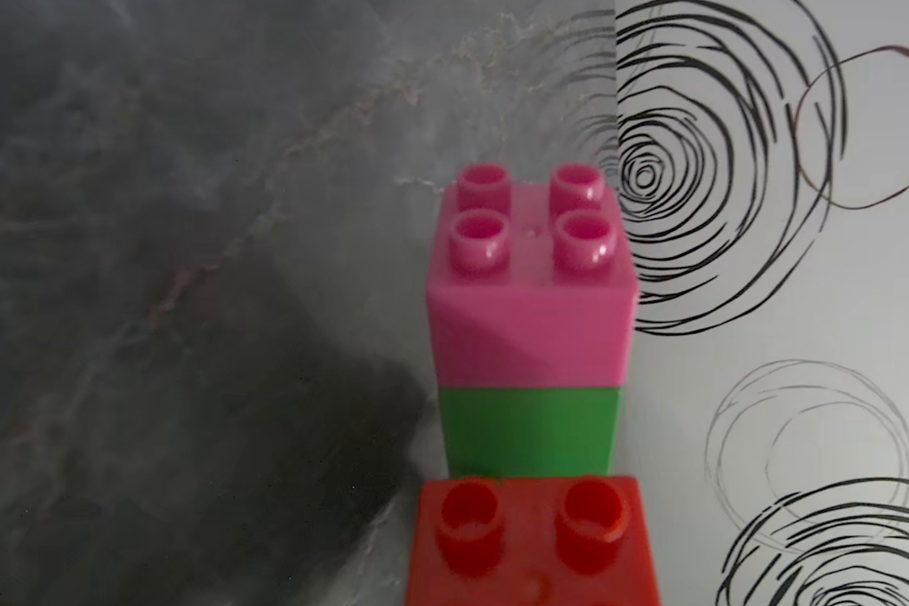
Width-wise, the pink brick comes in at 3 centimetres.
